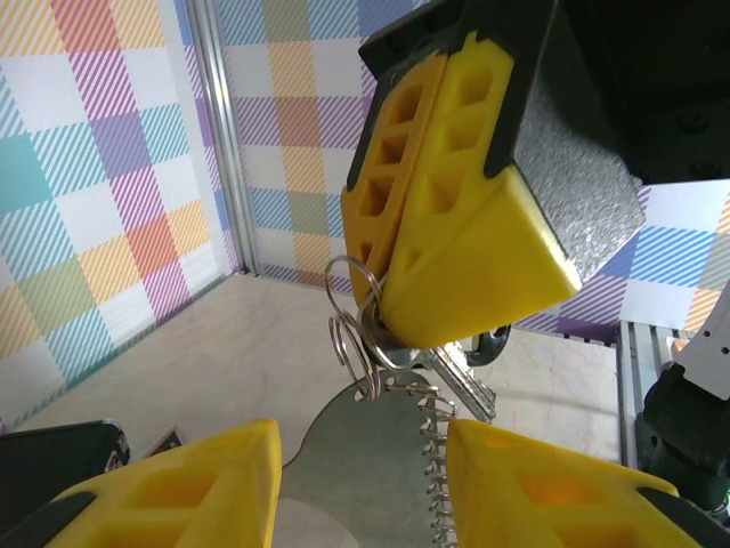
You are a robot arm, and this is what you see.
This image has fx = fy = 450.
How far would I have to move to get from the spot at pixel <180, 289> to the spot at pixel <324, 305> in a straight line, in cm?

28.4 centimeters or so.

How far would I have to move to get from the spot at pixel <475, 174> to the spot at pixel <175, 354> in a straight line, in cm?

71.2 centimeters or so.

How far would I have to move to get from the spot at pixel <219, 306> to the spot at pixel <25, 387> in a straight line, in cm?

31.2 centimeters or so.

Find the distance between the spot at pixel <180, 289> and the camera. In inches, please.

33.7 inches.

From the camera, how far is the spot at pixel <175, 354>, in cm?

70.6 centimeters.

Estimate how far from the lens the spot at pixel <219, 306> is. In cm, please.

Estimated at 82.9 centimeters.

